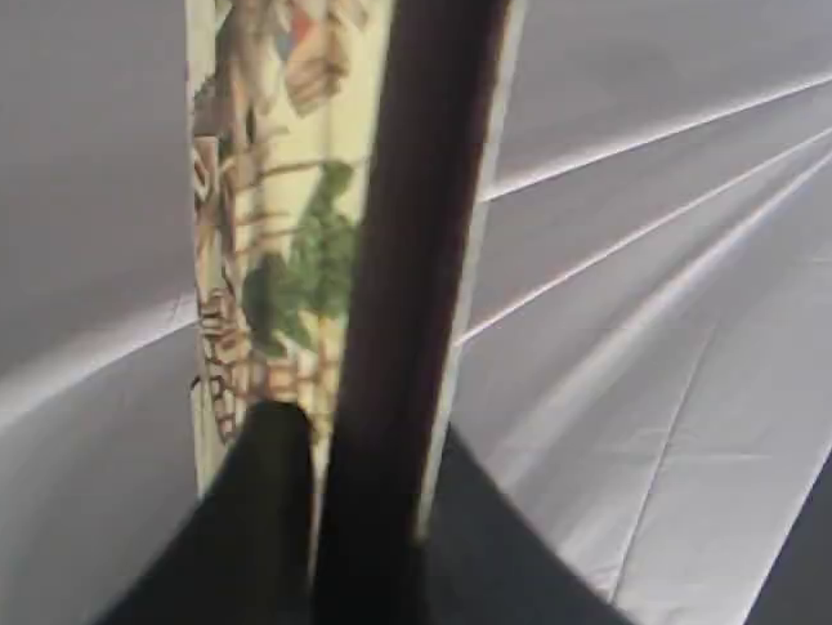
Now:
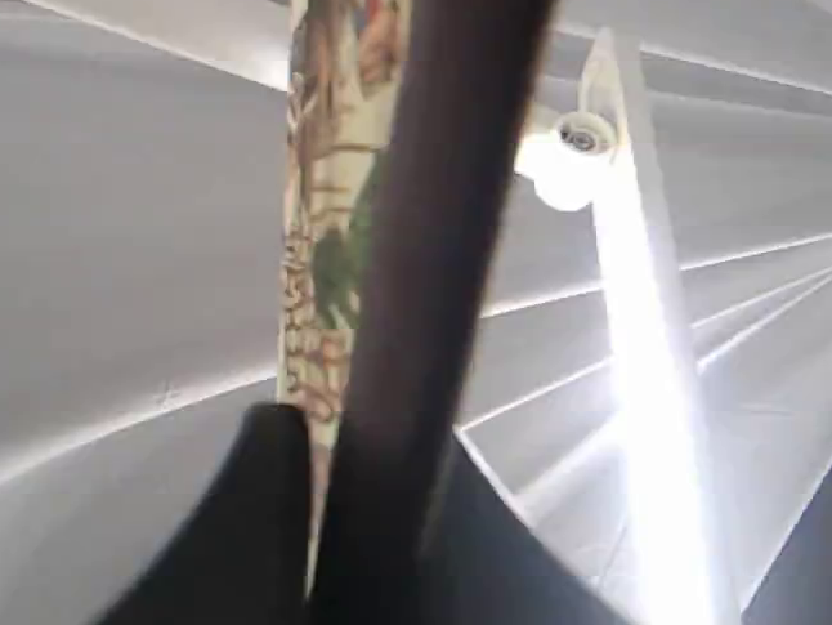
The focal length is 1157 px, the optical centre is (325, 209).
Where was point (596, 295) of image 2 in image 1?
[638, 152]
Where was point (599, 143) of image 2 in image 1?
out of view
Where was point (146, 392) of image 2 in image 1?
[149, 310]
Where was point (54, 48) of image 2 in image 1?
out of view
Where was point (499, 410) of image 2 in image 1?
[538, 291]
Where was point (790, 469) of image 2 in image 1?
out of view
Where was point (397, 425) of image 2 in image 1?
on the gripper
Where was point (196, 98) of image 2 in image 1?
out of view
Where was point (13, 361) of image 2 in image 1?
out of view
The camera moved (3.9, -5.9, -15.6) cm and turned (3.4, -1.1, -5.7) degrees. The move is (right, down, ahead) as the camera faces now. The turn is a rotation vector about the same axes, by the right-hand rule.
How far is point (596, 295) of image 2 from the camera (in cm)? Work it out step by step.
Same point in image 1: (638, 152)
Lens distortion: small
With the camera's turn undone = (638, 152) rotated by (-3.4, 1.1, 5.7) degrees = (663, 253)
Parallax in x = 663 - 596 = 67 px
Pixels from centre = 663 - 325 = 338 px
Depth = (focal length * move right - pixels from centre * move ahead) / parallax = (1157 * 3.9 - 338 * (-15.6)) / 67 = (4512.3 - (-5272.8)) / 67 = 9785.1 / 67 = 146.0 cm
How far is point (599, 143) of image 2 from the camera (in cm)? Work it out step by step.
Same point in image 1: out of view, so can't triangulate
Depth ~ 36.4 cm
